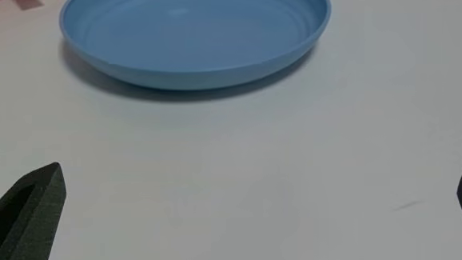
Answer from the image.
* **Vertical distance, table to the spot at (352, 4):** 0.0 cm
